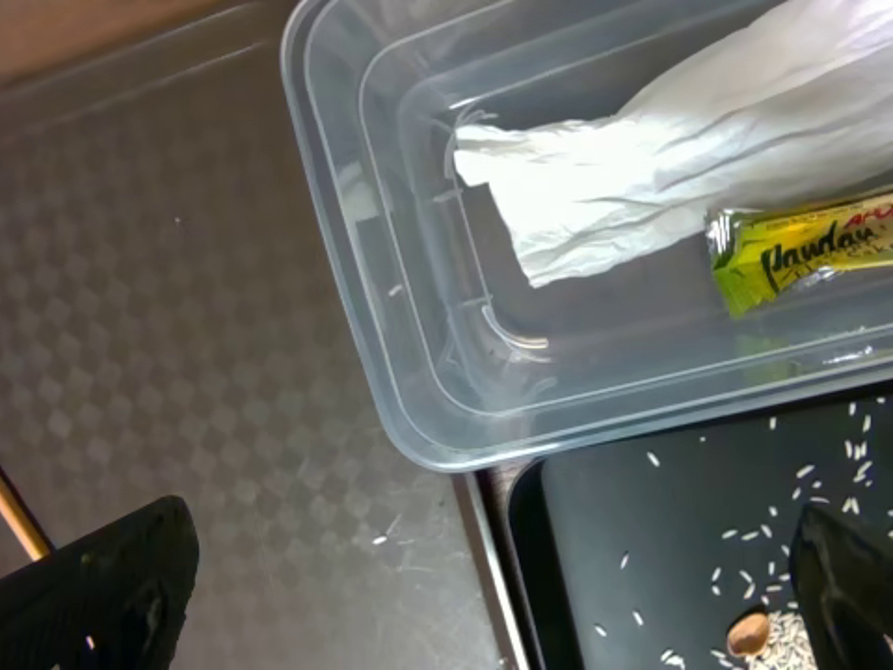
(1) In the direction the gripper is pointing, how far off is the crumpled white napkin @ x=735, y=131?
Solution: 156 millimetres
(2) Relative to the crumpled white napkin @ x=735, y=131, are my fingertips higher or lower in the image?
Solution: lower
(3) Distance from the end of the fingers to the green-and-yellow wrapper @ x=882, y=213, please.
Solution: 193 millimetres
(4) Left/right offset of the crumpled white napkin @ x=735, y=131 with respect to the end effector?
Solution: right 89 millimetres
